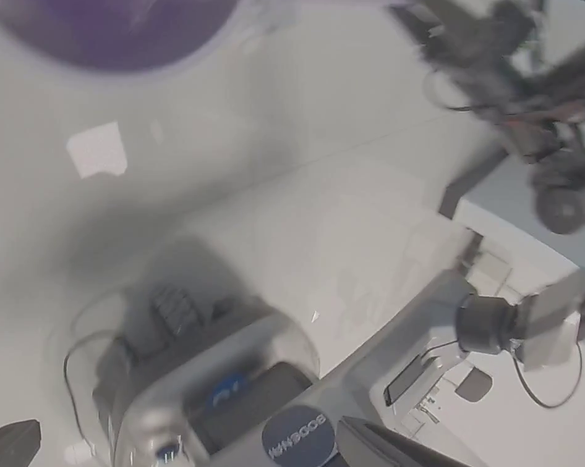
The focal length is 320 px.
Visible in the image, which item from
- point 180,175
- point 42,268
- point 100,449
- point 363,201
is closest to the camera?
point 42,268

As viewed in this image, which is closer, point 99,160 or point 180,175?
point 99,160

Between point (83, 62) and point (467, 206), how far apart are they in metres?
1.61

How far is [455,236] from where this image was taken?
84.82 inches

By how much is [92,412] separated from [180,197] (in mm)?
571

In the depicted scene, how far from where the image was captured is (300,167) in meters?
0.75

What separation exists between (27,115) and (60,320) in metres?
0.36

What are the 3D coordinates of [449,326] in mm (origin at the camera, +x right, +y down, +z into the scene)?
(236, 128, 464)

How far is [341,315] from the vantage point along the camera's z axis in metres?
1.33

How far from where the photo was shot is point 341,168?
865mm

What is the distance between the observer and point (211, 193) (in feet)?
1.95

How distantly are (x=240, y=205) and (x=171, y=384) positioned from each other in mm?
380

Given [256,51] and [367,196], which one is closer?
[256,51]

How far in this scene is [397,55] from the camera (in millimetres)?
837

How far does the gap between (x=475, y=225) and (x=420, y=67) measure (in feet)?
2.74

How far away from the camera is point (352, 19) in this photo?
0.66 m

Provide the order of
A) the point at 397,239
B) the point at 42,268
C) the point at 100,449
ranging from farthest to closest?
the point at 397,239 → the point at 100,449 → the point at 42,268

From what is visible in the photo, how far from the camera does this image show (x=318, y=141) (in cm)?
75.4

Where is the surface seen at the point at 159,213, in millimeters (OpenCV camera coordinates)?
(-228, -38, 525)

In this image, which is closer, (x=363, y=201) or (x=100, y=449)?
(x=100, y=449)

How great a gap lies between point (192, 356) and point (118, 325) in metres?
0.22

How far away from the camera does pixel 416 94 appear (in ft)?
3.25

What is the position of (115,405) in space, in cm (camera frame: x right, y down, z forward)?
(-27.8, 28.9, 42.7)
